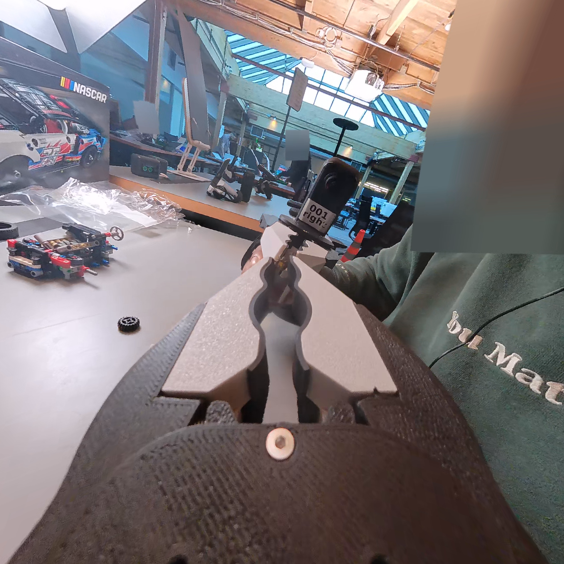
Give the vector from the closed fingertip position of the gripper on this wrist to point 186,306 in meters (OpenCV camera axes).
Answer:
(-0.135, 0.049, 0.182)

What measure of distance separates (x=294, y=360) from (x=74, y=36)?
74.9 centimetres

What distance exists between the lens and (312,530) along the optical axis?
40mm

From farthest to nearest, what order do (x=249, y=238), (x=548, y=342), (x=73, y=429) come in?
1. (x=249, y=238)
2. (x=73, y=429)
3. (x=548, y=342)

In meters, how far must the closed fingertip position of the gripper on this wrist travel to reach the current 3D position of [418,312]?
0.199

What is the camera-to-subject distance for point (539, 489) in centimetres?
13.1

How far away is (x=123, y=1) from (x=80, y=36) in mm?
128

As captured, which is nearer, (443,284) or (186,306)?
(443,284)

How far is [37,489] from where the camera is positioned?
13.8 cm

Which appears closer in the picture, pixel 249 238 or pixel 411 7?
pixel 249 238

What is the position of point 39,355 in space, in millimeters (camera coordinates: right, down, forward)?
(-214, 65, 209)

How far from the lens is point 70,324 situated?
249 mm

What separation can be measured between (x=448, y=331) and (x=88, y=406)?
1.010 ft

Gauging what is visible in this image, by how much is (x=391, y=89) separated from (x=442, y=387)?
238.66 inches

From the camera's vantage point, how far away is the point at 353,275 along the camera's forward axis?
0.403m

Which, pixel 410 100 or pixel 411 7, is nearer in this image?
pixel 411 7

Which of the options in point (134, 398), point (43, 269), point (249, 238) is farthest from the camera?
point (249, 238)

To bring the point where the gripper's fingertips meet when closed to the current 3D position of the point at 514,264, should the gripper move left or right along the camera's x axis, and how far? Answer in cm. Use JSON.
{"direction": "right", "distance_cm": 18.6}

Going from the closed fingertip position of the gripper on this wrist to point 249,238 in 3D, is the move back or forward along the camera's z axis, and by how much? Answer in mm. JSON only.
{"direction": "forward", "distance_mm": 588}

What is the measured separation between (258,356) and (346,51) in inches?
232.81

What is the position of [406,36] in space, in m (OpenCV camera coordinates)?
(1.983, -3.916, 3.780)

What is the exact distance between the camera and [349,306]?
95mm

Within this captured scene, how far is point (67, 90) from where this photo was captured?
0.465 m

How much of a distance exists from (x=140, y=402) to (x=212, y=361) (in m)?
0.020

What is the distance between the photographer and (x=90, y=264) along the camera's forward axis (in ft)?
1.155

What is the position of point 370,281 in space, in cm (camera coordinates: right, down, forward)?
(15.3, -0.1, 40.9)

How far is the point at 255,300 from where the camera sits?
0.098 meters
